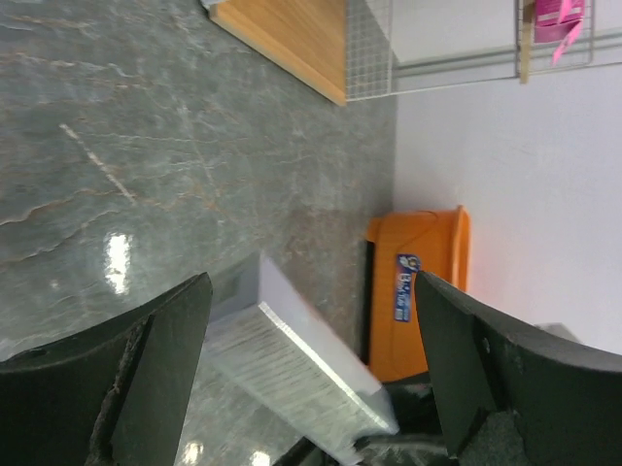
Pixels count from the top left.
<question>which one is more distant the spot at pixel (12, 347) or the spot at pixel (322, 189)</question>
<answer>the spot at pixel (322, 189)</answer>
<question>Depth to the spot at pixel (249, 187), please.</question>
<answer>15.2 inches</answer>
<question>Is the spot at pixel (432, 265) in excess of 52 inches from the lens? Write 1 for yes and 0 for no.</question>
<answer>0</answer>
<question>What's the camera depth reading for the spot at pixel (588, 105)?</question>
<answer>30.3 inches</answer>
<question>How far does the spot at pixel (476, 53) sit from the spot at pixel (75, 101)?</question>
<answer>33.9 inches</answer>
